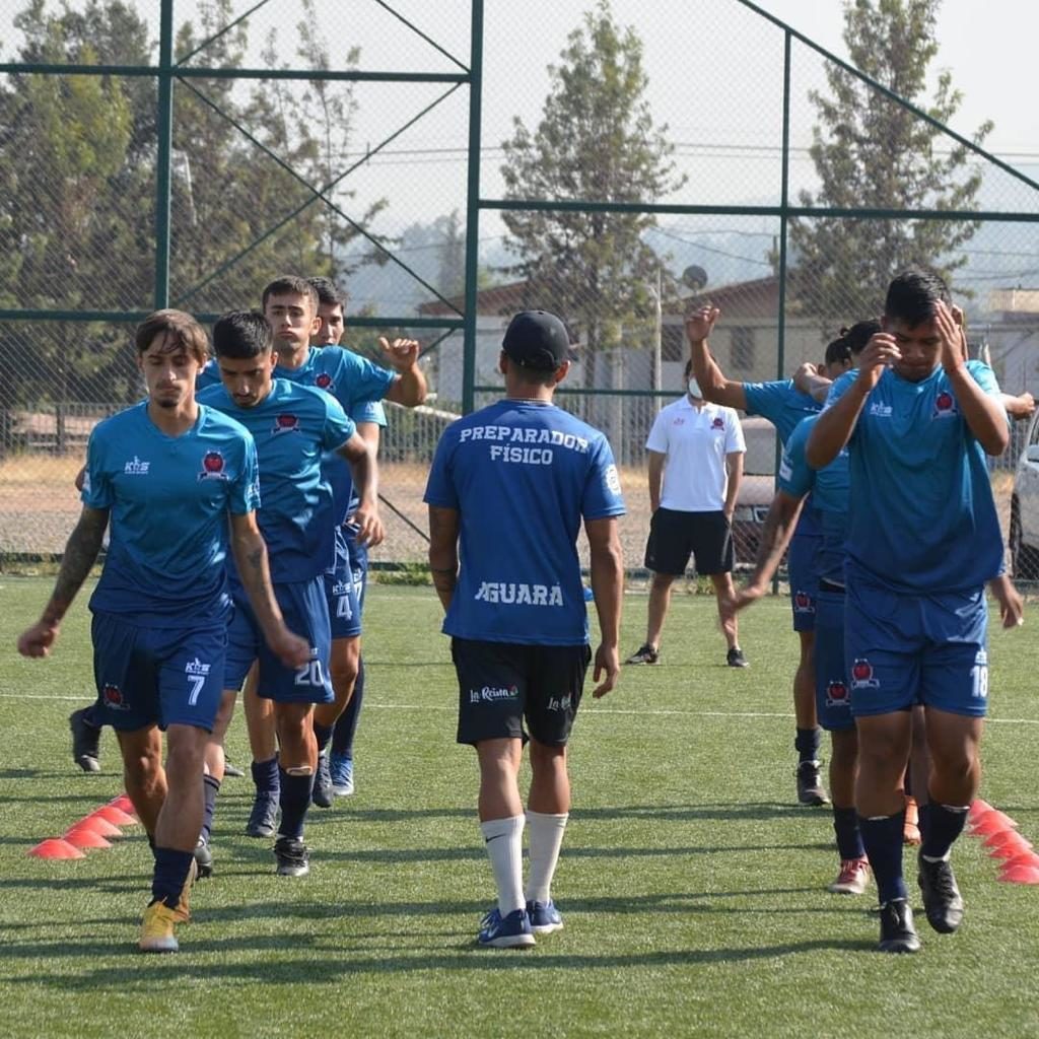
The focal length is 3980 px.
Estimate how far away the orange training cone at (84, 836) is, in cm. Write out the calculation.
Opposite edges: (70, 828), (107, 848)
Physical size ≈ 15.7 cm
Size in pixels = √((107 - 70)² + (848 - 828)²) = 42 px
Depth = focal length · physical size / size in pixels = 3980 · 15.7 / 42 = 1487.8 cm
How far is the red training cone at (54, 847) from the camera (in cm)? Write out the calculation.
Opposite edges: (29, 854), (85, 854)
Physical size ≈ 20.1 cm
Size in pixels = 85 - 29 = 56 px
Depth = focal length · physical size / size in pixels = 3980 · 20.1 / 56 = 1428.5 cm
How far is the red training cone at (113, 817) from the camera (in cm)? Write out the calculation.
Opposite edges: (99, 807), (133, 824)
Physical size ≈ 15.0 cm
Size in pixels = √((133 - 99)² + (824 - 807)²) = 38 px
Depth = focal length · physical size / size in pixels = 3980 · 15.0 / 38 = 1571.1 cm
